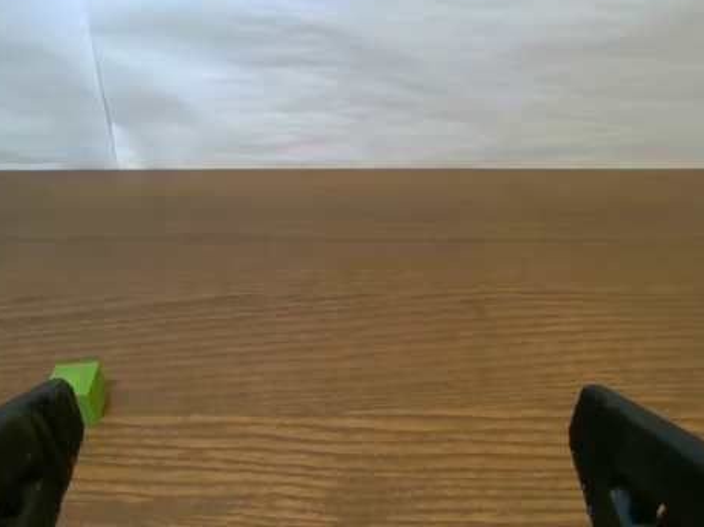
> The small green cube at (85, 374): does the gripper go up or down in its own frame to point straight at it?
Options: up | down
down
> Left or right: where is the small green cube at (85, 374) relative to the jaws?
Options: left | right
left
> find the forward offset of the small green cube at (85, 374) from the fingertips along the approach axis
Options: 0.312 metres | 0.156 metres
0.156 metres
